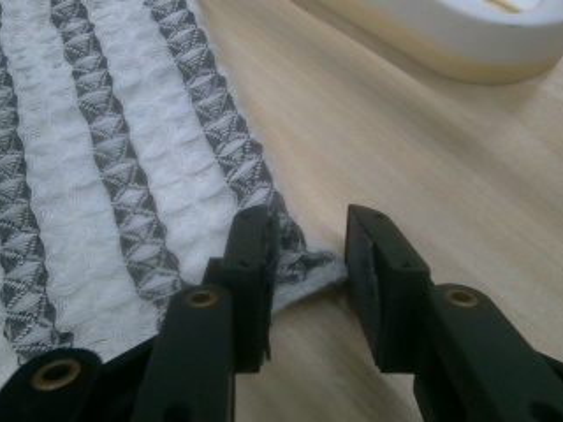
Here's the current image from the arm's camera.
What's the distance to the spot at pixel (34, 183) from the camera position?
Answer:
4.7 inches
Could you tell me how far apart the spot at pixel (467, 162) and the spot at pixel (310, 125) really are?
Answer:
2.0 inches
does the spot at pixel (41, 101) sit further than 2 inches away from the lens
Return a boolean.
Answer:
true
What's the camera depth reading for the spot at pixel (393, 167)?
Answer:
4.8 inches
Is the spot at pixel (467, 162) nearer than 8 inches to the camera or not? Return a boolean.
Answer:
true
Based on this photo, what's the distance between the spot at pixel (354, 57) and the spot at pixel (32, 134)?
Answer:
4.6 inches
Give the 3D distance separating the spot at pixel (393, 167) and the spot at pixel (34, 183).
Answer:
4.5 inches
Along the viewing direction, how far away is the spot at pixel (310, 125)?
Answer:
5.2 inches
